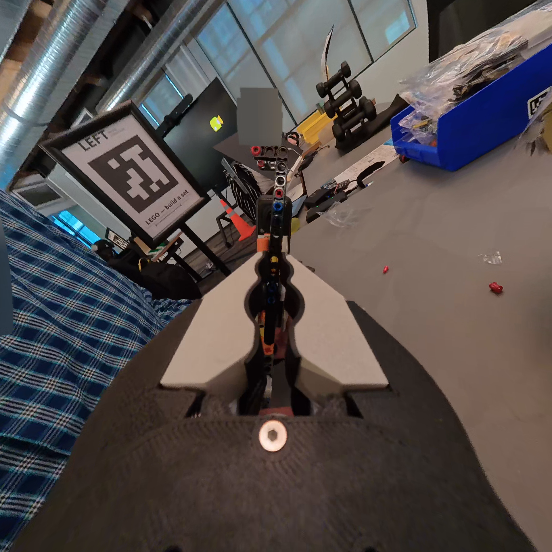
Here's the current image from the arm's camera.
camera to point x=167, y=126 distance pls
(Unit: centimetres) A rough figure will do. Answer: 320 cm
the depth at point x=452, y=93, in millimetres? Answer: 384 mm
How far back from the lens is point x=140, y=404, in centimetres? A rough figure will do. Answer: 6 cm
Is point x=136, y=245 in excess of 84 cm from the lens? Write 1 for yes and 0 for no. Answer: 1
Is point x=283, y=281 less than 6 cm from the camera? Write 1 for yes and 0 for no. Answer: 0
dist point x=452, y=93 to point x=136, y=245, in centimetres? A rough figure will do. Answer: 180 cm
